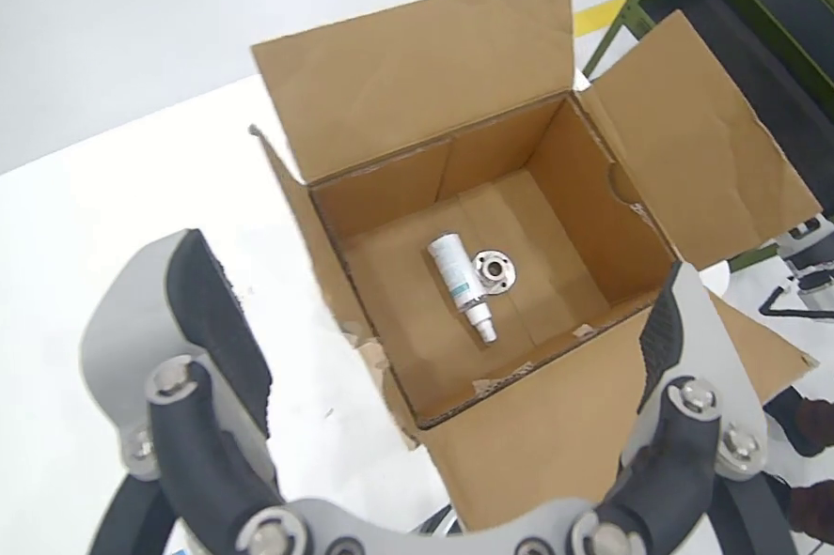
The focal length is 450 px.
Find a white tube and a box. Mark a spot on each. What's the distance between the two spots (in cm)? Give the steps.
White tube: at (450, 258), depth: about 52.7 cm
Box: at (434, 116), depth: about 43.0 cm
Gap in the image plane: about 13.9 cm
Depth gap = 52.7 - 43.0 = 9.7 cm
Total distance = sqrt(gap in the image plane^2 + depth gap^2) = sqrt(13.9^2 + 9.7^2) = 16.9 cm
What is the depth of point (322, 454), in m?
0.481
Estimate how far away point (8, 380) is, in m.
0.449
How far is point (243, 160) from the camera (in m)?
0.571
